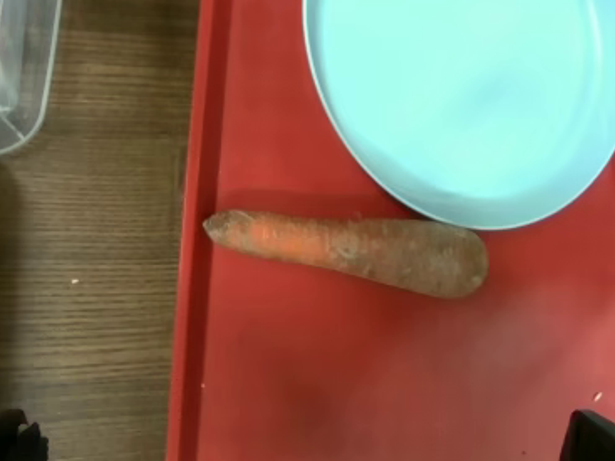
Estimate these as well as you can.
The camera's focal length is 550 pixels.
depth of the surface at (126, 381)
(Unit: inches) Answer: 9.1 inches
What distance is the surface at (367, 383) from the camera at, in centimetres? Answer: 26.5 centimetres
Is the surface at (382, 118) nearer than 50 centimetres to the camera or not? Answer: yes
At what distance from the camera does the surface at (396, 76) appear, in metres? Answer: 0.262 metres
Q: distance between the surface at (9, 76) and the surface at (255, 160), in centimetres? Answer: 10.2 centimetres
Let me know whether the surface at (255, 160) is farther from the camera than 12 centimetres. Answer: yes
